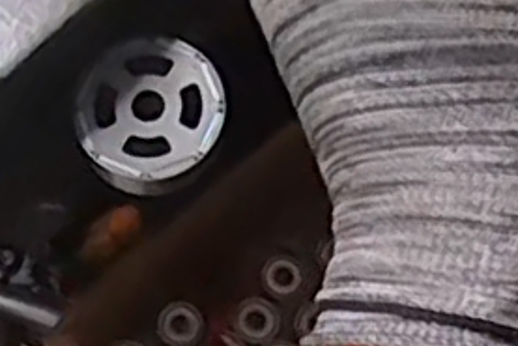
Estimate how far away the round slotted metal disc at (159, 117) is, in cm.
38.4
